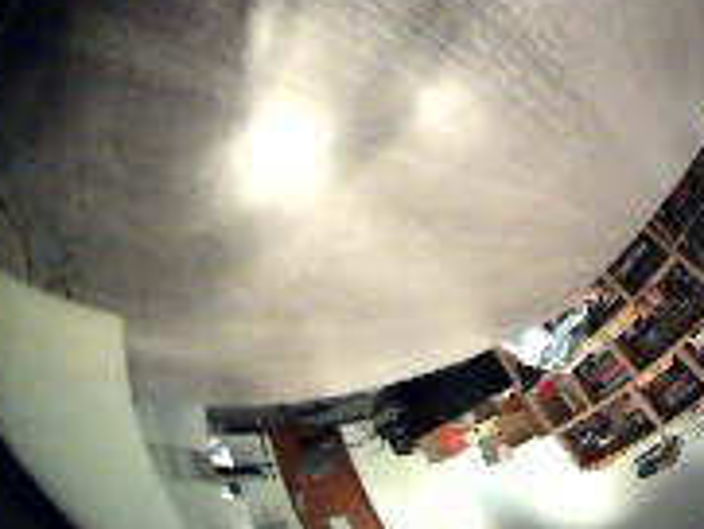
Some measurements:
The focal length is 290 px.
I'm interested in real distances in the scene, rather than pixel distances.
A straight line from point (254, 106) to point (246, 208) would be 3.9cm long.
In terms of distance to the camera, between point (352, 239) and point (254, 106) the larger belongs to point (352, 239).
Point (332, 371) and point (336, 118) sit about 22.4cm from each other.
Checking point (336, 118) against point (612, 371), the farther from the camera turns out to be point (612, 371).
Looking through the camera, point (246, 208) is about 10.8cm away.
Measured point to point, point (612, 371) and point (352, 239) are 224.6cm apart.
